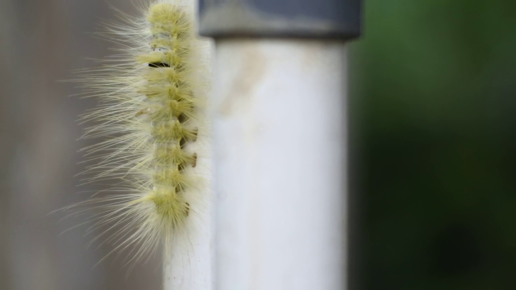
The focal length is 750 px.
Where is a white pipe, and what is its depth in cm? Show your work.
Location: (281, 164)
Opposite edges: (279, 38), (281, 288)
Apparent size = √((281 − 279)² + (288 − 38)²) = 250 px
Actual size ≈ 4.4 cm
Distance from the camera = focal length × actual size / apparent size = 750 × 4.4 / 250 = 13.2 cm
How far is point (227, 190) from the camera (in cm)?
13.5
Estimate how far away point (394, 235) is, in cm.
14.3
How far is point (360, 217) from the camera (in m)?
0.15
